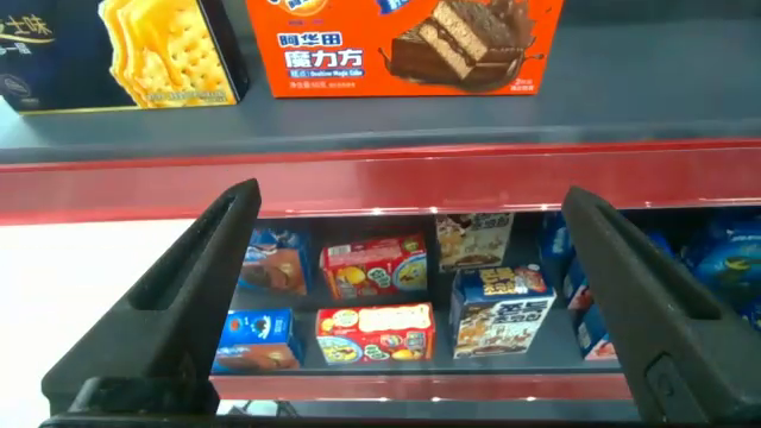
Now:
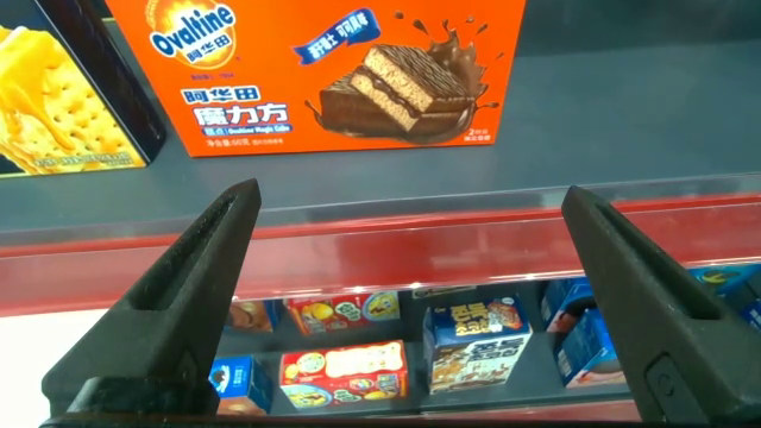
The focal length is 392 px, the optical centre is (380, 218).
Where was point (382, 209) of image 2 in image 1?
[440, 139]
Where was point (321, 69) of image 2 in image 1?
[396, 19]
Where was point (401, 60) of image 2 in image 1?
[464, 12]
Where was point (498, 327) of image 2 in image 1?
[524, 289]
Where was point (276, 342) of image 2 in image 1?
[310, 303]
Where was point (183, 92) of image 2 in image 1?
[279, 35]
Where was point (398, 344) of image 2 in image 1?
[427, 305]
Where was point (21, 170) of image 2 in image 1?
[135, 104]
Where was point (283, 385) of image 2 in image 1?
[319, 336]
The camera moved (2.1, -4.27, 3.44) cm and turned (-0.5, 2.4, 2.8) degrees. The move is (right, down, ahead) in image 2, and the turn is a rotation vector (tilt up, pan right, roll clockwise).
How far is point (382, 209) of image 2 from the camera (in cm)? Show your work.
Same point in image 1: (440, 139)
Lens distortion: small
Corrected for the turn = (440, 139) rotated by (0.5, -2.4, -2.8) degrees = (419, 133)
Parallax in y = 133 − 209 = -76 px
Pixels from centre = 133 − 218 = -85 px
Depth = (focal length × move down − pixels from centre × move ahead) ÷ parallax = (392 × (-4.27) − (-85) × 3.44) ÷ (-76) = (-1673.84 − (-292.4)) ÷ (-76) = -1381.44 ÷ (-76) = 18.2 cm
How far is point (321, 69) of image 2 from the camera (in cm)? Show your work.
Same point in image 1: (396, 19)
Lens distortion: small
Corrected for the turn = (396, 19) rotated by (0.5, -2.4, -2.8) degrees = (370, 15)
Parallax in y = 15 − 69 = -54 px
Pixels from centre = 15 − 218 = -203 px
Depth = (focal length × move down − pixels from centre × move ahead) ÷ parallax = (392 × (-4.27) − (-203) × 3.44) ÷ (-54) = (-1673.84 − (-698.32)) ÷ (-54) = -975.52 ÷ (-54) = 18.1 cm
